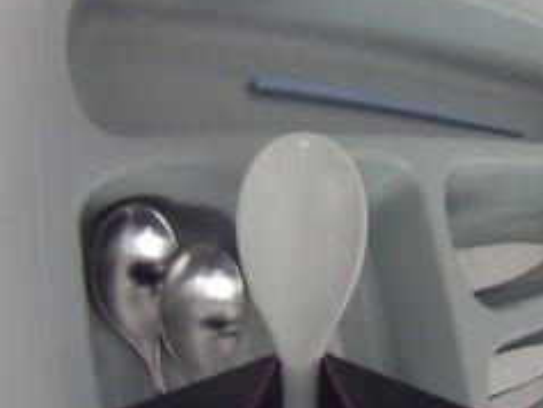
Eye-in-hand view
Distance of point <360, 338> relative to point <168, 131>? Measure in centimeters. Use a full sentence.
distance from point <168, 131> to point <360, 338> is roughly 10 centimetres

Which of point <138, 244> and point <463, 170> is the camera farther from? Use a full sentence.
Of the pair point <138, 244> and point <463, 170>, the one farther out is point <463, 170>.

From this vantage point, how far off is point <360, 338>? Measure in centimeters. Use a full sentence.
Point <360, 338> lies at roughly 17 centimetres from the camera.

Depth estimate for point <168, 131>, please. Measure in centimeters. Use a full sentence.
Point <168, 131> appears at a camera distance of 18 centimetres.

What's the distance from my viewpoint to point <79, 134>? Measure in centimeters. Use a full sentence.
The camera is separated from point <79, 134> by 13 centimetres.

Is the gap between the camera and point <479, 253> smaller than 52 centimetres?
Yes.

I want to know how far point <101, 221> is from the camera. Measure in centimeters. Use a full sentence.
Seen from the camera, point <101, 221> lies at a depth of 14 centimetres.

